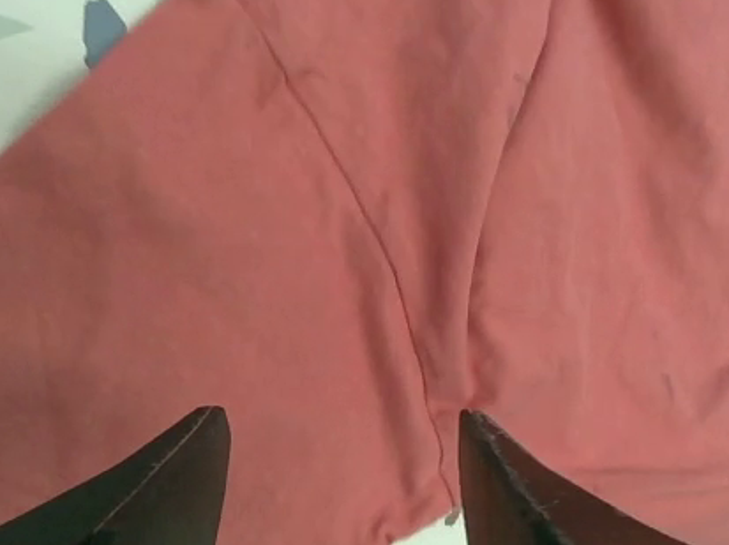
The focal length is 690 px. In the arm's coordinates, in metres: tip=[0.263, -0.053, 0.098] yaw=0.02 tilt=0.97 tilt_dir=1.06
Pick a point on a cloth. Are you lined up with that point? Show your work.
Cloth: pixel (518, 150)
Spot straight below the gripper: (179, 369)
Offset right in the picture ≈ 0.160 m
Offset up in the picture ≈ 0.087 m
Picture right, in the arm's axes = (cos(yaw), sin(yaw)) = (cos(0.02), sin(0.02)) = (1.000, 0.020)
Picture up, in the arm's axes = (-sin(yaw), cos(yaw)) = (-0.020, 1.000)
Move = offset right × picture right + offset up × picture up = 0.160 × (1.000, 0.020) + 0.087 × (-0.020, 1.000) = (0.158, 0.090) m
Target = tip + move = (0.263, -0.053) + (0.158, 0.090) = (0.421, 0.037) m
Length of the move = √(0.158² + 0.090²) = 0.182 m
Lined up (within 0.02 m)? 0.182 ≥ 0.02, so no
